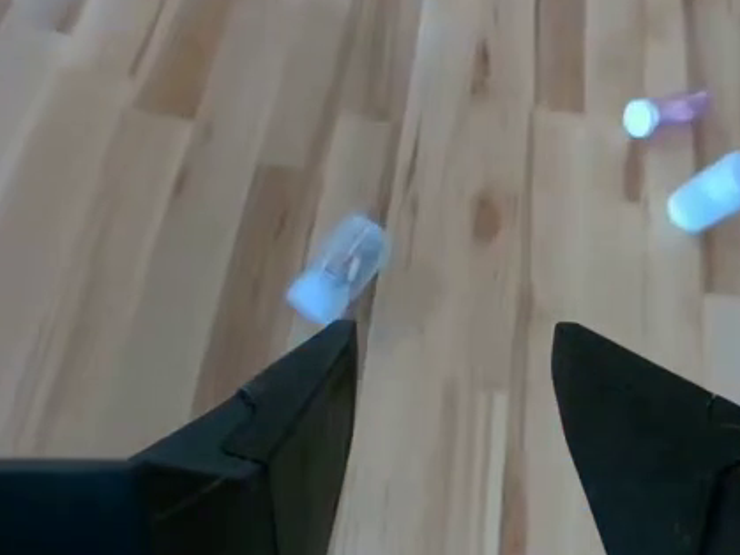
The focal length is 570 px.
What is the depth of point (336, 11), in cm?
41.8
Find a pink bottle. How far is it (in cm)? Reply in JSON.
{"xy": [650, 114], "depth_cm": 41.0}
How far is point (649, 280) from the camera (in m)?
0.39
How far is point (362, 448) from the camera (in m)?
0.32
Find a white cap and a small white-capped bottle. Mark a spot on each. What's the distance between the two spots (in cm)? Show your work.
White cap: pixel (317, 292), depth ≈ 31.2 cm
Small white-capped bottle: pixel (730, 184), depth ≈ 35.6 cm
Offset in the image plane ≈ 25.9 cm
Depth offset = 35.6 - 31.2 = 4.4 cm
Distance = sqrt(offset in the image plane^2 + depth offset^2) = sqrt(25.9^2 + 4.4^2) = 26.3 cm
